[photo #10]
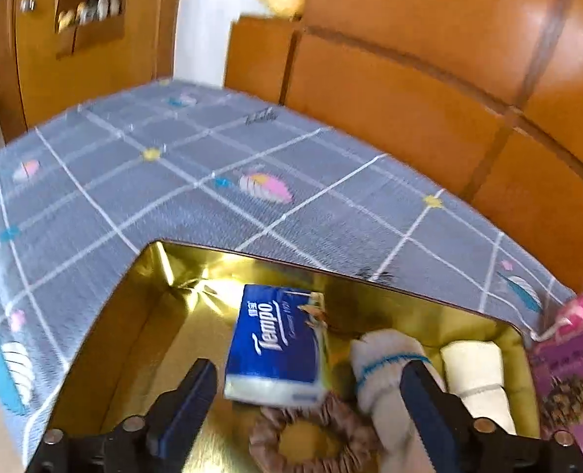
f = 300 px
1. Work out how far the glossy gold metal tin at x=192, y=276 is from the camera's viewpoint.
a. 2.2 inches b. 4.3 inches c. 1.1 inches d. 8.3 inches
d.
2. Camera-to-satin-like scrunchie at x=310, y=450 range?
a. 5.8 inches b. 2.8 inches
a.
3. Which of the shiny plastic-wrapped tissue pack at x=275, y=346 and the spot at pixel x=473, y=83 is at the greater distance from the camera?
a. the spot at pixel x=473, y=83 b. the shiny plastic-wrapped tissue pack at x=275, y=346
a.
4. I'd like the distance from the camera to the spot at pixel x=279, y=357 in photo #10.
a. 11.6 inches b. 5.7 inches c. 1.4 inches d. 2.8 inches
b.
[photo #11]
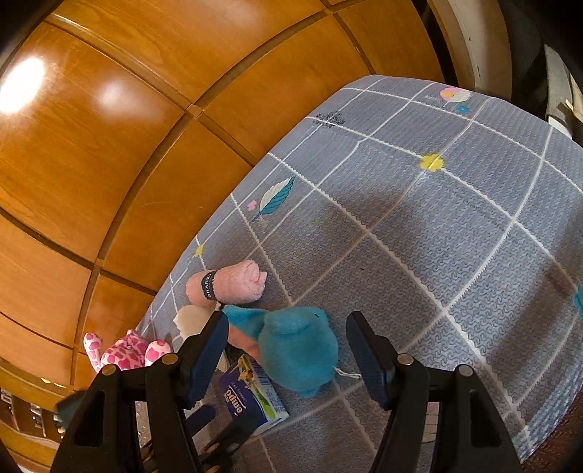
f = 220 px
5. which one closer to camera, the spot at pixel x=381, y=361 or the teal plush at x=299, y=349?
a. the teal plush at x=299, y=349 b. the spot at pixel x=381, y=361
b.
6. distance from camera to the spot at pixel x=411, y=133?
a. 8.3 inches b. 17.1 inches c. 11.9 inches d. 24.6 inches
a.
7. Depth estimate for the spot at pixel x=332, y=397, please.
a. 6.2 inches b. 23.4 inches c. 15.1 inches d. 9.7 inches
a.
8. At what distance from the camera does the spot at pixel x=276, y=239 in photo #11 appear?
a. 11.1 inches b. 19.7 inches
a.
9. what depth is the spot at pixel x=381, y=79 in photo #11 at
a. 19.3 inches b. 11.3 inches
b.
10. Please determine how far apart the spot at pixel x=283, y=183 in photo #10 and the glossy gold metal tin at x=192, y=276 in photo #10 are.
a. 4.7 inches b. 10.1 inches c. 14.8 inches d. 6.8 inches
d.
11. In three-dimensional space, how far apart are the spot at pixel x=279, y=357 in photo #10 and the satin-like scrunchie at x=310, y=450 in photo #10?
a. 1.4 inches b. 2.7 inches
b.
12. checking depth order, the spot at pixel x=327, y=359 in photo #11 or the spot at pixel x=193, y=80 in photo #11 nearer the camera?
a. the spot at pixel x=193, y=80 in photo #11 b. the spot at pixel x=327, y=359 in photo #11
b.
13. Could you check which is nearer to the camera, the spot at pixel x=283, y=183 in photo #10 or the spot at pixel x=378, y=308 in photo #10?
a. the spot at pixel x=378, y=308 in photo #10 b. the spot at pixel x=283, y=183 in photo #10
a.
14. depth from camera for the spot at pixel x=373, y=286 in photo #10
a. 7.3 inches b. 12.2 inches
a.
